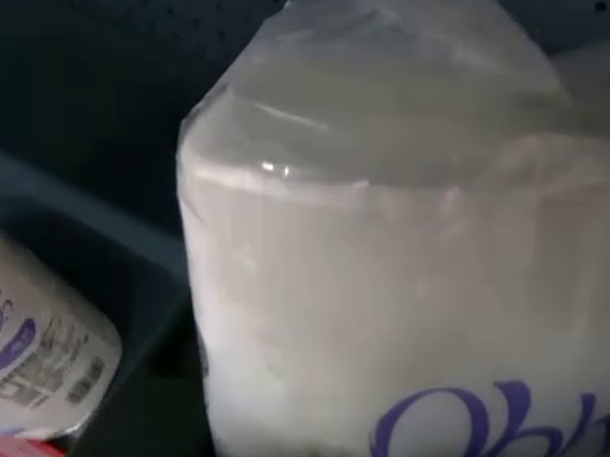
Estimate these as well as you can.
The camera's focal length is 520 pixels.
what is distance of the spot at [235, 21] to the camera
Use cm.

It's roughly 41.5 cm from the lens.

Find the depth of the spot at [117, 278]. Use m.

Around 0.355 m.

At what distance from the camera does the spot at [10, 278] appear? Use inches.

Estimated at 8.0 in.

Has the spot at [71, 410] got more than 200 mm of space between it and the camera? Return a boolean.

True

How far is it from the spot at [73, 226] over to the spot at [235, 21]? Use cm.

Looks like 19.7 cm.

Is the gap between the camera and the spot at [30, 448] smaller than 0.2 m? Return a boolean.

False

